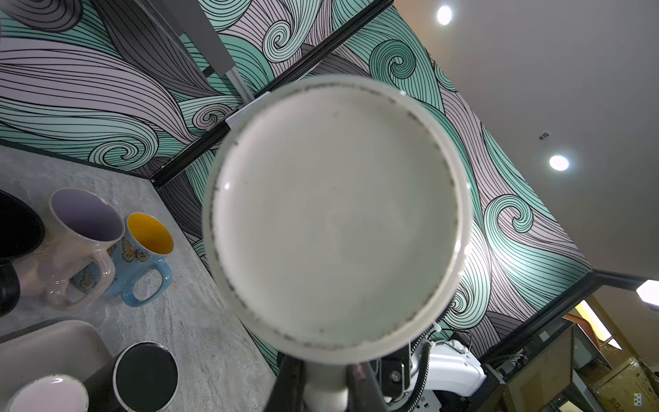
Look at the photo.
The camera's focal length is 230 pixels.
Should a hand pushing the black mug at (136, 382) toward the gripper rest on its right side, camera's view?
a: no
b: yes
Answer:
a
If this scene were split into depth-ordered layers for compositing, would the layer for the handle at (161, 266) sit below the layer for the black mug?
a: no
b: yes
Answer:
b
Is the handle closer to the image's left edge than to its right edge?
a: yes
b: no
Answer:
a
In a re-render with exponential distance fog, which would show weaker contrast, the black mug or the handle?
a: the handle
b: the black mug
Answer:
a
